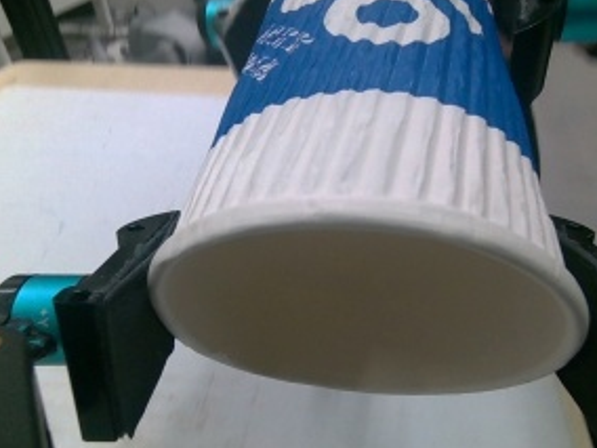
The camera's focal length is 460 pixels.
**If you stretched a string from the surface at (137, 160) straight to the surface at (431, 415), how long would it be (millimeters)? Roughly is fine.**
Close to 295 millimeters.

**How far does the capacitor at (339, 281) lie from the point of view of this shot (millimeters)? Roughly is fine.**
I can't tell, because I don't see any capacitor.

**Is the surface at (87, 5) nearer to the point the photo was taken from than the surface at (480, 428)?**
No

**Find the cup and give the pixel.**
(366, 192)

